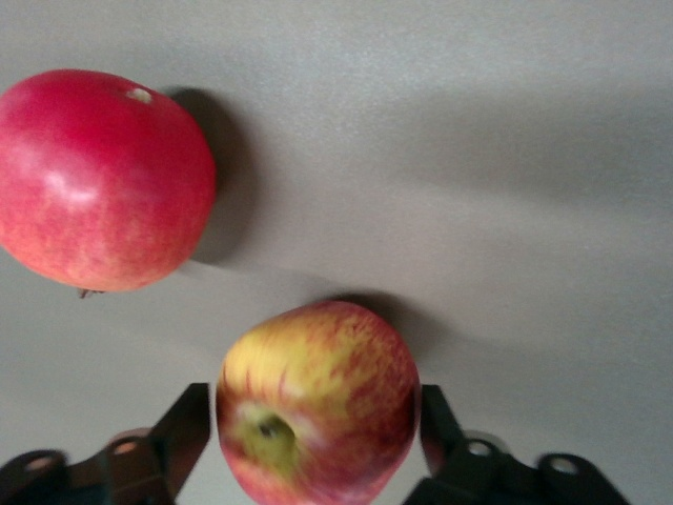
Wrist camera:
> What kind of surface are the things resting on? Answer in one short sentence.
They are resting on a plain grey surface.
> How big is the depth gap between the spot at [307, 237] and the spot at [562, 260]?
3.0 centimetres
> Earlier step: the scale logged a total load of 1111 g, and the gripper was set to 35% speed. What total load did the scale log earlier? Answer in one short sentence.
The scale logged a total load of 1111 g.
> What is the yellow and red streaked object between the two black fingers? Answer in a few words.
An apple
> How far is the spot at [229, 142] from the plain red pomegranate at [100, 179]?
6.4 centimetres
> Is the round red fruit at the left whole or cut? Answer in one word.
Whole
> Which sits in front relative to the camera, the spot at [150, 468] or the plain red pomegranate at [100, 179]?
the spot at [150, 468]
